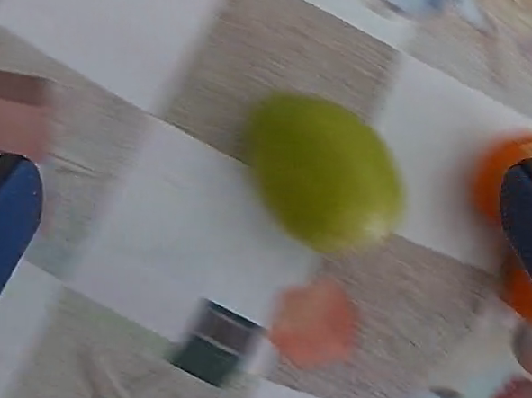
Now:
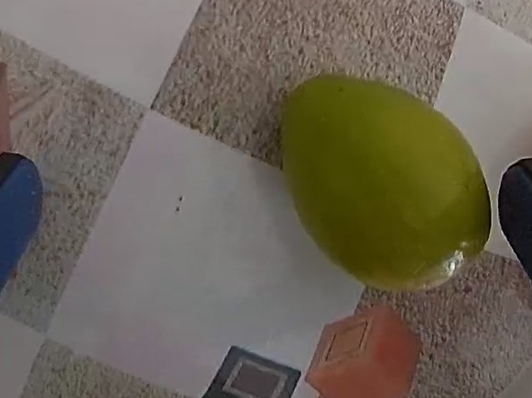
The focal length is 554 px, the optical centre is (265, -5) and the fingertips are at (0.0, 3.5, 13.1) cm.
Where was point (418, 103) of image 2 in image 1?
[357, 122]
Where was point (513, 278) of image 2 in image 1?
[442, 268]
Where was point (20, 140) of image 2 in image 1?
[56, 135]
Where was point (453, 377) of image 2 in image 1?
[392, 349]
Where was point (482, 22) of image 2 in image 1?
[414, 63]
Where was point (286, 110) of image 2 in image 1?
[255, 123]
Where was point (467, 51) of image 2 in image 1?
[401, 84]
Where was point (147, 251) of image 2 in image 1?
[147, 220]
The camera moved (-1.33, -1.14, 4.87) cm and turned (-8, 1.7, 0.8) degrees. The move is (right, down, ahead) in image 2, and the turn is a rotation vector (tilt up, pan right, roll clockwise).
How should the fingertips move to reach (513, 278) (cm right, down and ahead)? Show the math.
In image 1: (442, 268)
Lens distortion: too large to triangulate
Estimated depth ≈ 13.1 cm
Right of the camera ≈ 7.0 cm
Down from the camera ≈ 8.1 cm
From the fingertips = (right, down, depth) - fingertips = (7.0, 8.1, 13.1) - (0.0, 3.5, 13.1) = (7.0, 4.6, 0.0) cm
Is that point where the fingertips would close? no
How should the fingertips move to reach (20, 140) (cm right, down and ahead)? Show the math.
In image 1: (56, 135)
Lens distortion: large, but it has little effect on this depth
Corrected for the turn = (56, 135) rotated by (8, -1.7, -0.8) degrees = (44, 59)
Disparity in y = 59 - 140 = -81 px
Pixels from centre = 59 - (-5) = 64 px
Depth = (focal length × move down - pixels from centre × move ahead) / disparity = (554 × (-1.14) - 64 × 4.87) / (-81) = (-631.56 - 311.68) / (-81) = -943.24 / (-81) = 11.6 cm
Right of the camera ≈ -5.7 cm
Down from the camera ≈ 3.4 cm
From the fingertips = (right, down, depth) - fingertips = (-5.7, 3.4, 11.6) - (0.0, 3.5, 13.1) = (-5.7, -0.1, -1.5) cm
Is that point where the fingertips would close? no
